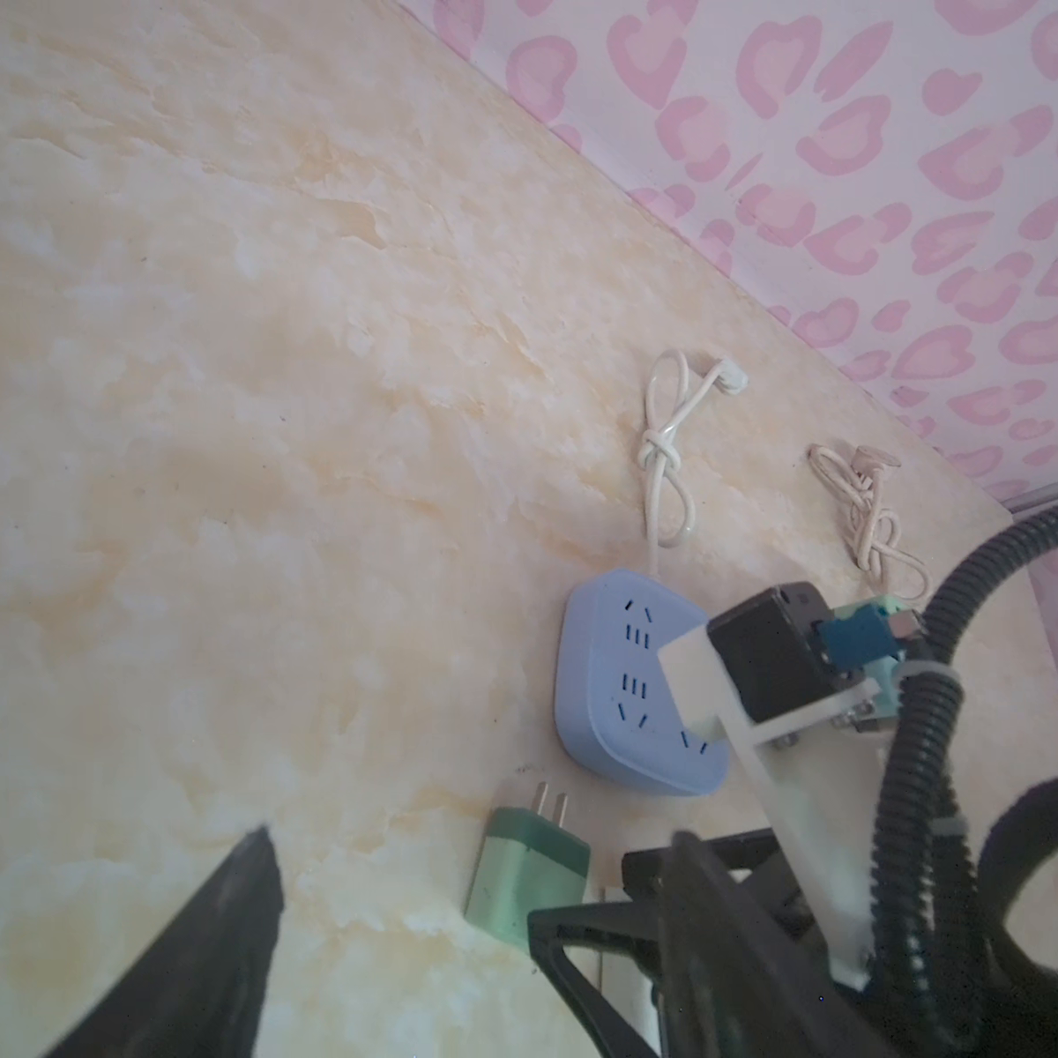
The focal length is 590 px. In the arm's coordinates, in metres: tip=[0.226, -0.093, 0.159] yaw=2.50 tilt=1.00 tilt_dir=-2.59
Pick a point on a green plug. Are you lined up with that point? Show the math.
Green plug: pixel (532, 865)
Going straight down, the gripper lands at: (247, 846)
Offset right in the image ~ 0.107 m
Offset up in the image ~ -0.008 m
Image right, in the arm's axes = (cos(yaw), sin(yaw)) = (cos(2.50), sin(2.50)) = (-0.801, 0.598)
Image up, in the arm's axes = (-sin(yaw), cos(yaw)) = (-0.598, -0.801)
Move = offset right * image right + offset up * image up = 0.107 * (-0.801, 0.598) + (-0.008) * (-0.598, -0.801) = (-0.081, 0.070) m
Target = tip + move = (0.226, -0.093) + (-0.081, 0.070) = (0.145, -0.023) m
Distance to move = sqrt((-0.081)**2 + 0.070**2) = 0.107 m
Lined up (within 0.02 m)? 0.107 >= 0.02, so no
